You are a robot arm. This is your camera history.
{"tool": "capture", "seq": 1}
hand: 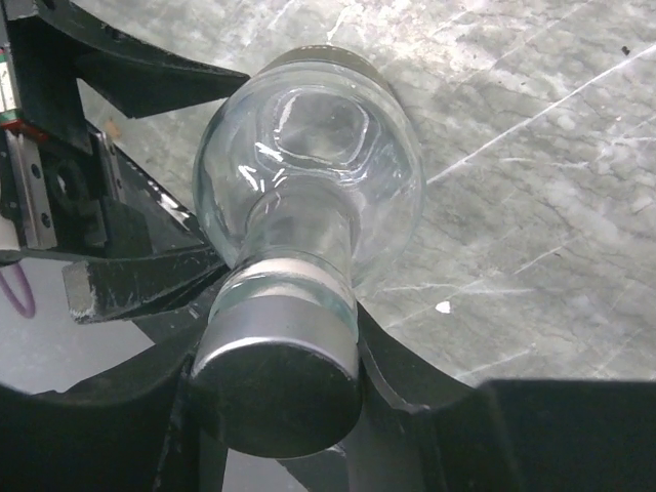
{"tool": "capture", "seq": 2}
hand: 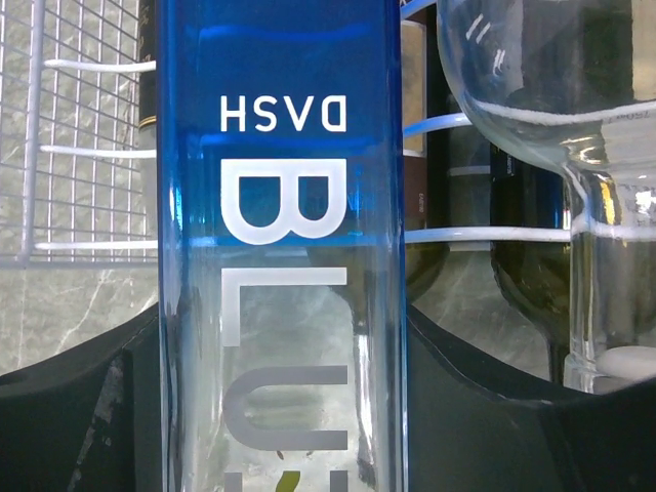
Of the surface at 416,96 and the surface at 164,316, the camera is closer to the surface at 164,316.
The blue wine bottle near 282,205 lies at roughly 0.10 meters from the camera.
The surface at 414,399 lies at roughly 0.10 meters from the camera.
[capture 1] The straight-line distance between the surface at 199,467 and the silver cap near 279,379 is 0.03 meters.
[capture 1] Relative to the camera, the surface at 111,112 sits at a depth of 0.37 meters.
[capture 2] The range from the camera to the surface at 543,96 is 0.10 meters.
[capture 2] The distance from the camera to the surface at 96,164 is 0.34 meters.
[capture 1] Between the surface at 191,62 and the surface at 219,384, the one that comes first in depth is the surface at 219,384.
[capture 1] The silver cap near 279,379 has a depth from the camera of 0.08 meters.
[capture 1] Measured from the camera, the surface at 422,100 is 0.29 meters away.
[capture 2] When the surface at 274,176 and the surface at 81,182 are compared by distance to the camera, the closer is the surface at 274,176.
